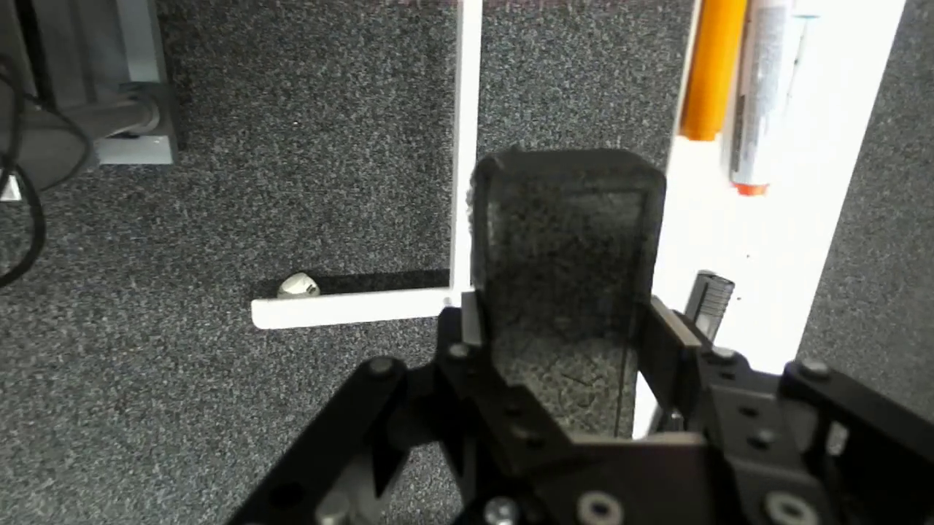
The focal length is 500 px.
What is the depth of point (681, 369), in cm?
13.2
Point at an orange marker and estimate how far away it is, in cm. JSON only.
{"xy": [712, 73], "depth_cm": 21.7}
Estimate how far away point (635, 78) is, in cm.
105.1
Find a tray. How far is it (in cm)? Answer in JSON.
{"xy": [773, 292], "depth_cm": 26.6}
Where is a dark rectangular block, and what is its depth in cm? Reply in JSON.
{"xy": [570, 227], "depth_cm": 14.5}
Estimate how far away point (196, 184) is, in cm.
90.0
